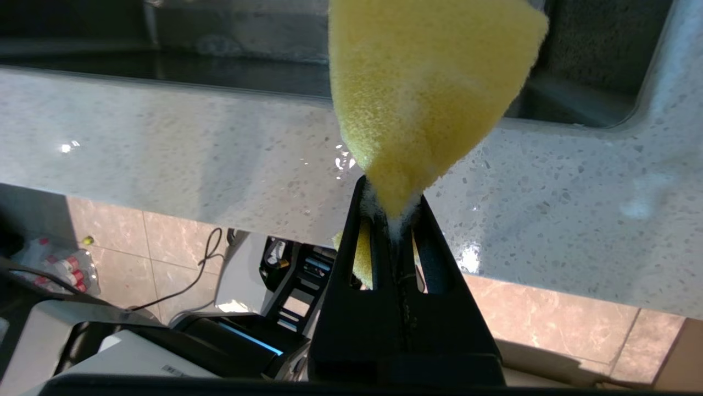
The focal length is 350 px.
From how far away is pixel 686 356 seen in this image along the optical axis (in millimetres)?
1049

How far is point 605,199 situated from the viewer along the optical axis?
0.663 ft

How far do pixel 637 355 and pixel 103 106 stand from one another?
1.528m

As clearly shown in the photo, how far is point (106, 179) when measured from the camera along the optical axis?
288mm

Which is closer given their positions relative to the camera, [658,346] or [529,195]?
[529,195]

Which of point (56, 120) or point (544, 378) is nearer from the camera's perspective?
point (56, 120)

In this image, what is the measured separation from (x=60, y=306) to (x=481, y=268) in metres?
0.453

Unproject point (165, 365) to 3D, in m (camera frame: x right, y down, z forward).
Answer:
(-0.199, 0.175, 0.370)

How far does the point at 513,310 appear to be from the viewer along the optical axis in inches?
47.36

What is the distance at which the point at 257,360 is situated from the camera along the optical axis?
1.523 ft

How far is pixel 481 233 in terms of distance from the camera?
0.229m

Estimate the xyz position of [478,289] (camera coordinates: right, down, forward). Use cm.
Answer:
(43.1, 30.7, 121.5)

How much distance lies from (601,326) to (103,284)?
2040mm

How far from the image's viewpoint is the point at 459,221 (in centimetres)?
23.0

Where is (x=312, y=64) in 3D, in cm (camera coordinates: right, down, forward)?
(-4.8, -15.8, 41.3)

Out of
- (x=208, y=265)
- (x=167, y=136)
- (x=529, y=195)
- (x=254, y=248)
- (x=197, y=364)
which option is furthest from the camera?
(x=208, y=265)

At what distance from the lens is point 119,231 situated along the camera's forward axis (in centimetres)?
150.8

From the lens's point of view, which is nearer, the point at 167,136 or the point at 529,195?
the point at 529,195

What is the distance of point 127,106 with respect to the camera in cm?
25.8

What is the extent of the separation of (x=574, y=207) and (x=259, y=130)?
204mm

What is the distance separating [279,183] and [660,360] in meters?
1.453

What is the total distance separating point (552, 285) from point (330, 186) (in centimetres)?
15.9

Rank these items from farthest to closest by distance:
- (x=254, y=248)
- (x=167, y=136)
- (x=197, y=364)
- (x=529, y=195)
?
(x=254, y=248), (x=197, y=364), (x=167, y=136), (x=529, y=195)
